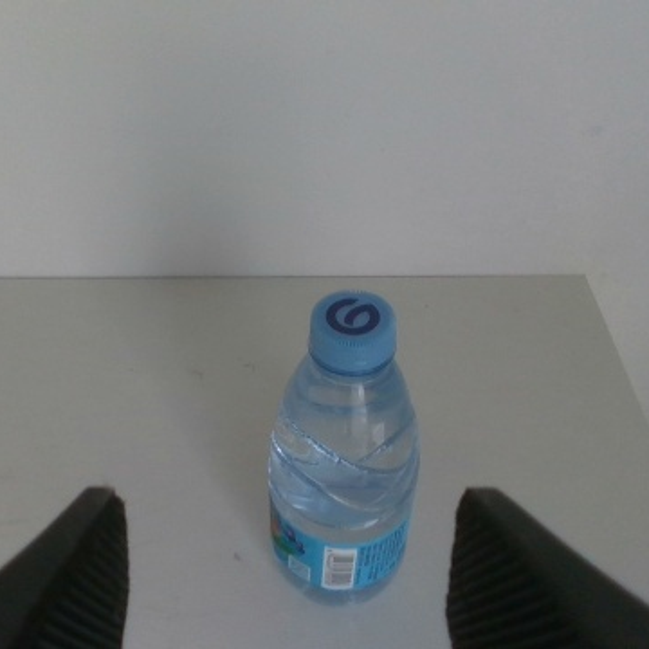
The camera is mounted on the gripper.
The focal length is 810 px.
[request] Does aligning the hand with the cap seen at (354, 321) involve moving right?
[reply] yep
